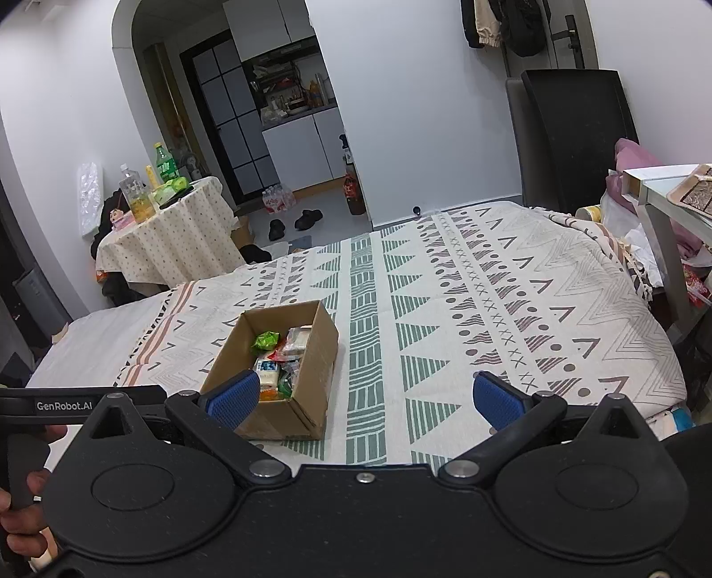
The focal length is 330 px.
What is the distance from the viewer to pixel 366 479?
0.055m

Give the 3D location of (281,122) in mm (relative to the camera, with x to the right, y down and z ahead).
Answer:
(-708, -1453, 2513)

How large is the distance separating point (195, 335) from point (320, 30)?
1.469 m

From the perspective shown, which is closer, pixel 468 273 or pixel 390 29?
pixel 468 273

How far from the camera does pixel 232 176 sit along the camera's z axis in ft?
10.594

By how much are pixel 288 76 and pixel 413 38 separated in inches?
73.49

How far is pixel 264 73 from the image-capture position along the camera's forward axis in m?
2.575

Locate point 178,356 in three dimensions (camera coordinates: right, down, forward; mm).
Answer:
(-424, 144, 661)

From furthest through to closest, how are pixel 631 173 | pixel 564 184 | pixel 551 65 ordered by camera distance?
pixel 551 65 > pixel 564 184 > pixel 631 173

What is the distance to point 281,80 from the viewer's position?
2.634m

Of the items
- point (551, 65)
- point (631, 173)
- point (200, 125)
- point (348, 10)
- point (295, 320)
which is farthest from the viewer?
point (200, 125)

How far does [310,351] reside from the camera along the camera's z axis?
42.0 cm

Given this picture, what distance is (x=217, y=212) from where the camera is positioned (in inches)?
46.09

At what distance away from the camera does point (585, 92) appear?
62.2cm

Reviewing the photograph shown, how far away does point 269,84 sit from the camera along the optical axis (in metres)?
2.648

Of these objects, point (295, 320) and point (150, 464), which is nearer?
point (150, 464)

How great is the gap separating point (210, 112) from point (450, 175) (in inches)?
104.55

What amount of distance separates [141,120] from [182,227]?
1128 mm

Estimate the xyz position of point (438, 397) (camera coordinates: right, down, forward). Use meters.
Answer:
(0.097, 0.136, 0.413)

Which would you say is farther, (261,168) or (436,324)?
(261,168)

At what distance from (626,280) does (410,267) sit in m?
0.432

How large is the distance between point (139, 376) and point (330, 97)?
3002 mm

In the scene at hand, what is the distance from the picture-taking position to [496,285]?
1.845ft
